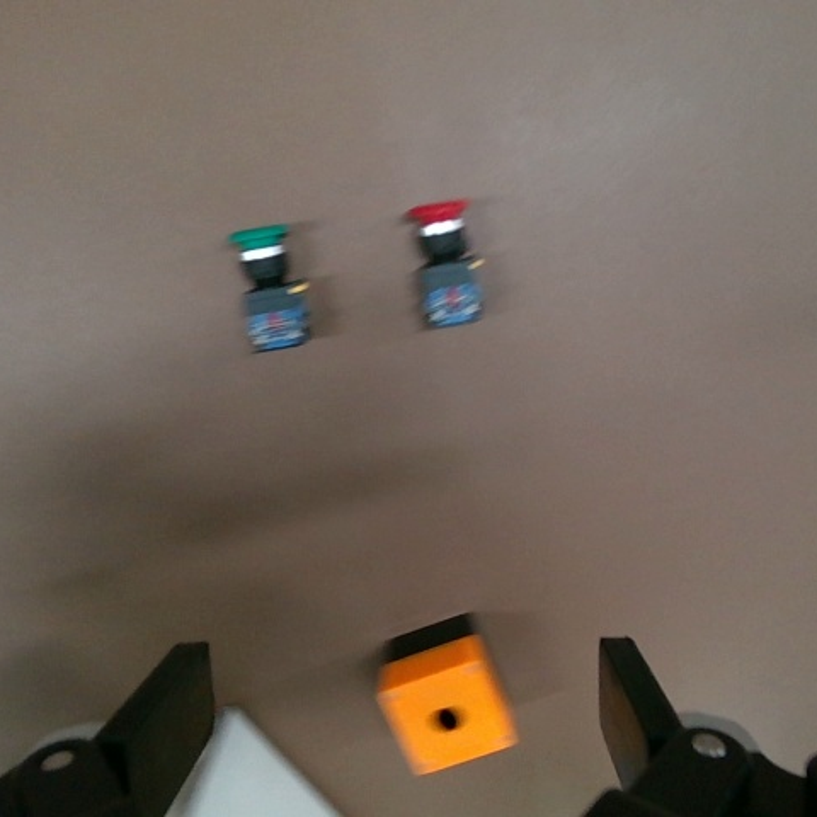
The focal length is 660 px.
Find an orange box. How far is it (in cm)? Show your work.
Location: (439, 697)
Endpoints: (417, 630), (463, 762)
Size in pixels = √((463 − 417)² + (762 − 630)²) = 140 px
Physical size ≈ 10.0 cm
Distance from the camera = focal length × physical size / size in pixels = 660 × 10.0 / 140 = 47.1 cm
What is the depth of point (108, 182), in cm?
43.4
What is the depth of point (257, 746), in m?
0.531
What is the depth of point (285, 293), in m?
0.429
